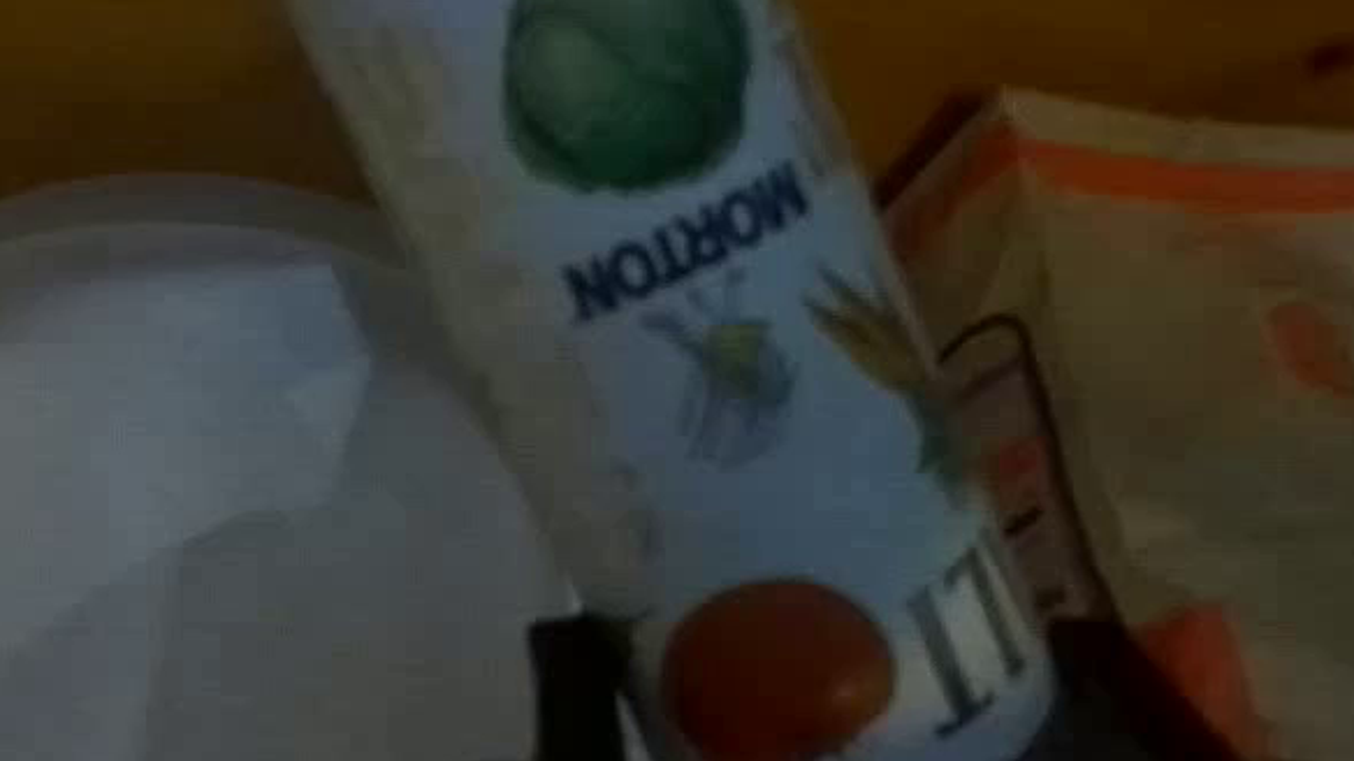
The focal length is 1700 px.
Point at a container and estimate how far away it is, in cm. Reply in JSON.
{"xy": [543, 19], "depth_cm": 12.7}
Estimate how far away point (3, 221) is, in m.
0.357
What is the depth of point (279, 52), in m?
0.324
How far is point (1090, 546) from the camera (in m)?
0.282
